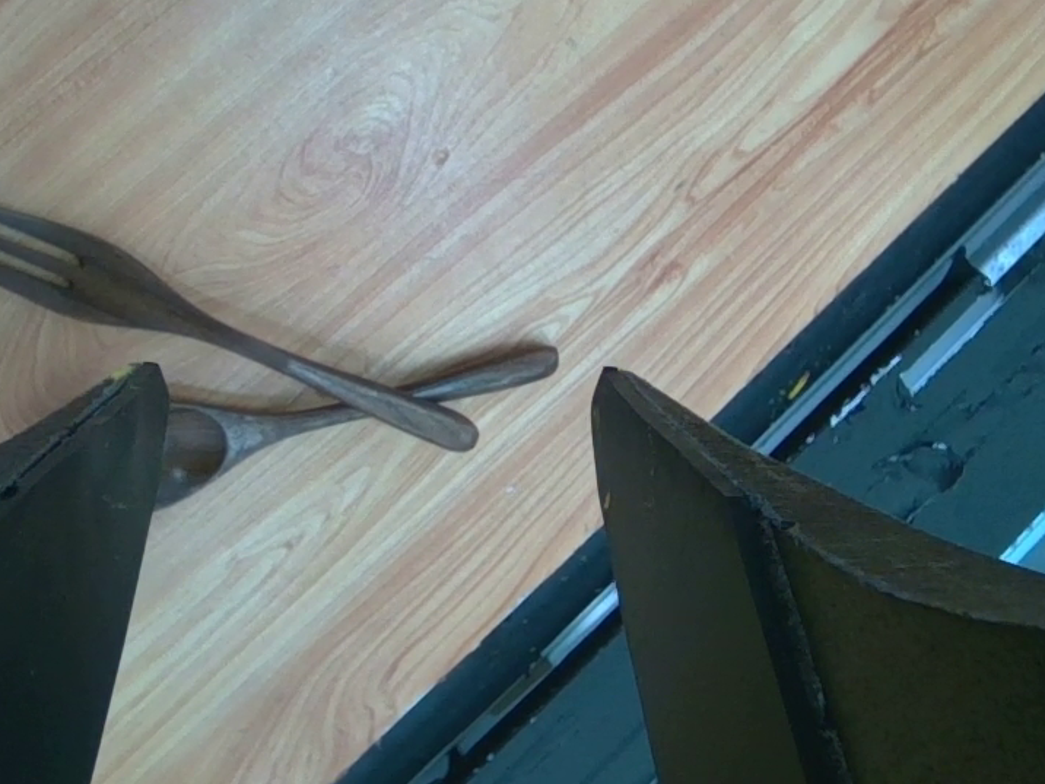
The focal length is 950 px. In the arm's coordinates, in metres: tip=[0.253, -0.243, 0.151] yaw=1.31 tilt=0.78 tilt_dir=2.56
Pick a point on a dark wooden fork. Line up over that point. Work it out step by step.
Dark wooden fork: pixel (94, 281)
Spot straight below the gripper: (236, 268)
Error right in the picture ≈ -0.041 m
Error up in the picture ≈ -0.002 m
Picture right, in the arm's axes = (cos(yaw), sin(yaw)) = (cos(1.31), sin(1.31)) = (0.258, 0.966)
Picture up, in the arm's axes = (-sin(yaw), cos(yaw)) = (-0.966, 0.258)
Move = error right · picture right + error up · picture up = -0.041 · (0.258, 0.966) + (-0.002) · (-0.966, 0.258) = (-0.009, -0.040) m
Target = tip + move = (0.253, -0.243) + (-0.009, -0.040) = (0.244, -0.283) m
Length of the move = √((-0.009)² + (-0.040)²) = 0.041 m
Lined up before moving (within 0.02 m)? 0.041 ≥ 0.02, so no
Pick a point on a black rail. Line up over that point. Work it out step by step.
Black rail: pixel (971, 241)
Spot straight below the gripper: (236, 268)
Error right in the picture ≈ 0.302 m
Error up in the picture ≈ 0.002 m
Picture right, in the arm's axes = (cos(yaw), sin(yaw)) = (cos(1.31), sin(1.31)) = (0.258, 0.966)
Picture up, in the arm's axes = (-sin(yaw), cos(yaw)) = (-0.966, 0.258)
Move = error right · picture right + error up · picture up = 0.302 · (0.258, 0.966) + 0.002 · (-0.966, 0.258) = (0.076, 0.292) m
Target = tip + move = (0.253, -0.243) + (0.076, 0.292) = (0.329, 0.049) m
Length of the move = √(0.076² + 0.292²) = 0.302 m
Lined up before moving (within 0.02 m)? 0.302 ≥ 0.02, so no
